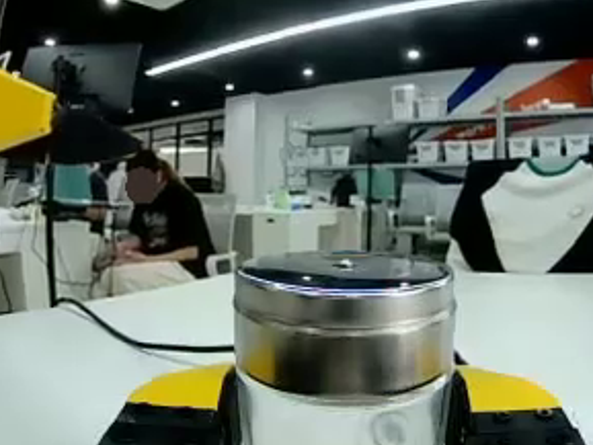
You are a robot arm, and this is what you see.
far object the seasoning bottle at x=343, y=439 vs the seated person at x=163, y=232: seated person
depth at the point at x=516, y=236 (m): 0.89
the point at x=251, y=165 depth value (m): 5.43
